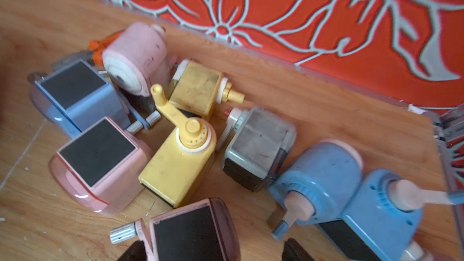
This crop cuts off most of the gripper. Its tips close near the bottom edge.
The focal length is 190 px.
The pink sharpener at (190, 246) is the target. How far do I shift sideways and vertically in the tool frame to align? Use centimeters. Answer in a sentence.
Aligning the claw with the pink sharpener at (190, 246) in the gripper frame takes 1.9 centimetres to the left and 3.7 centimetres down.

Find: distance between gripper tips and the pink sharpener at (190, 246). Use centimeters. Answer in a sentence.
Measured from the fingertips, the pink sharpener at (190, 246) is 5.1 centimetres away.

